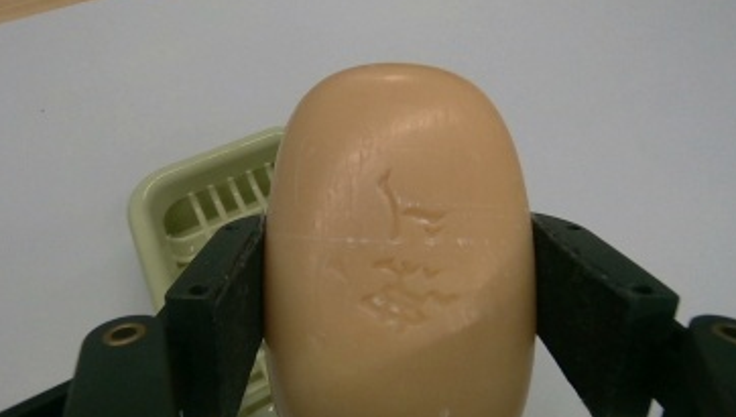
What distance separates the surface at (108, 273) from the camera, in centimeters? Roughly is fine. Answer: approximately 18 centimeters
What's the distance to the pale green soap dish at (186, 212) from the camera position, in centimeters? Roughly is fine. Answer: approximately 18 centimeters
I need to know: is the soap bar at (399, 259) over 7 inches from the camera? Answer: no
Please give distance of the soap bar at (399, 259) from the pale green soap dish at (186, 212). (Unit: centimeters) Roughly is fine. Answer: approximately 14 centimeters
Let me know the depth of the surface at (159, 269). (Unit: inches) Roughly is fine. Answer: approximately 6 inches
